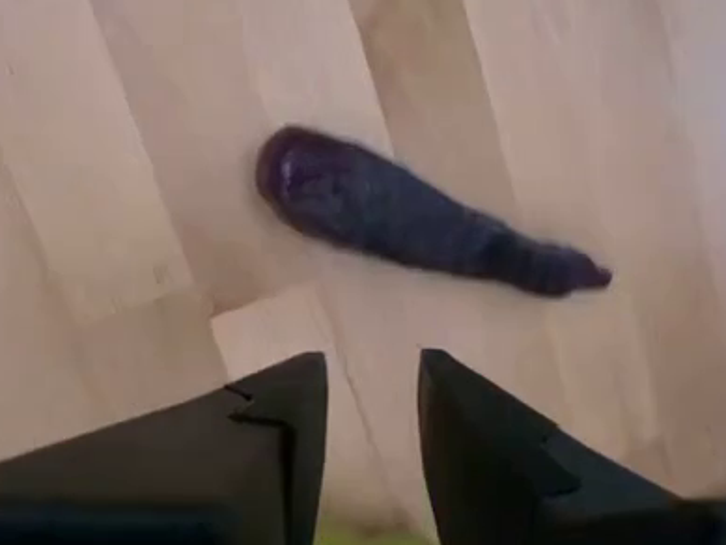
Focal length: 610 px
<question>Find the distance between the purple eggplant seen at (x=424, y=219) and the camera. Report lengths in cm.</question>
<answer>About 21.9 cm</answer>
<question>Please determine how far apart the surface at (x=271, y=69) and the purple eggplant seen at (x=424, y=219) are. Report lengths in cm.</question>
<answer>About 8.0 cm</answer>
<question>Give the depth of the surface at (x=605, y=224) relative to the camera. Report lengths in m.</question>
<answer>About 0.286 m</answer>
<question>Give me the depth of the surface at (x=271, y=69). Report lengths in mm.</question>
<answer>About 227 mm</answer>
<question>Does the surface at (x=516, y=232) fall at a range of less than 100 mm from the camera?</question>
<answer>No</answer>
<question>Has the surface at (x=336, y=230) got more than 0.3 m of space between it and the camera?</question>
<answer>No</answer>
